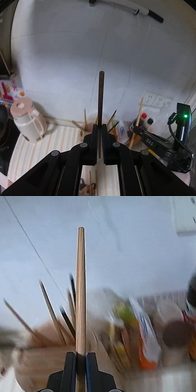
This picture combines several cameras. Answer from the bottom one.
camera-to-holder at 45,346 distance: 28.0cm
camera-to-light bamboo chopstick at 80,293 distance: 12.9cm
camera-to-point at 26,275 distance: 37.6cm
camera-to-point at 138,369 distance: 38.1cm
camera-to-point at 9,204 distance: 26.0cm
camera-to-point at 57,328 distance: 30.0cm
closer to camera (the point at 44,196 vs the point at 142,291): the point at 44,196
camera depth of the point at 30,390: 22.4cm
